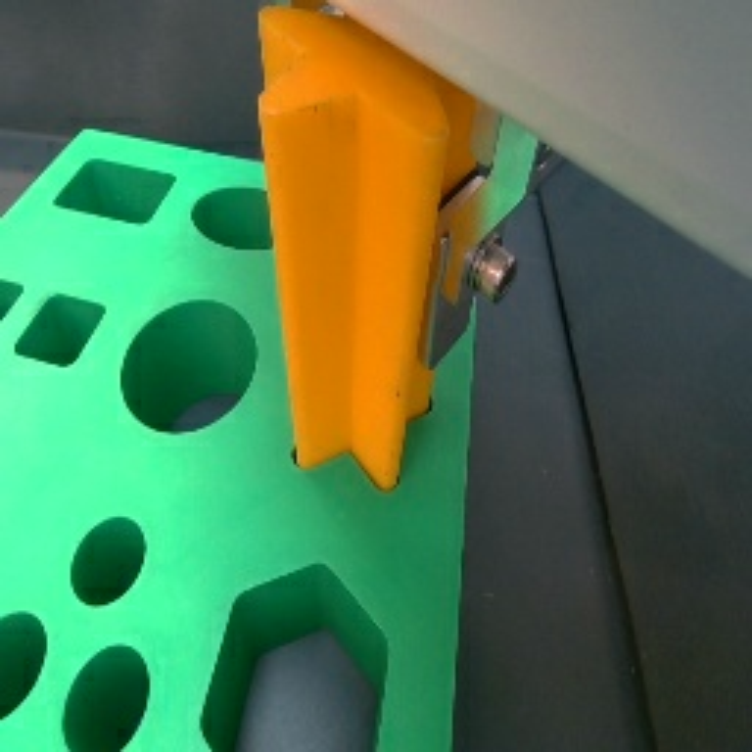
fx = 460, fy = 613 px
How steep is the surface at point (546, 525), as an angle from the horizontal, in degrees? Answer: 0
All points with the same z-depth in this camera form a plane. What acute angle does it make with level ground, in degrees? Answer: 39
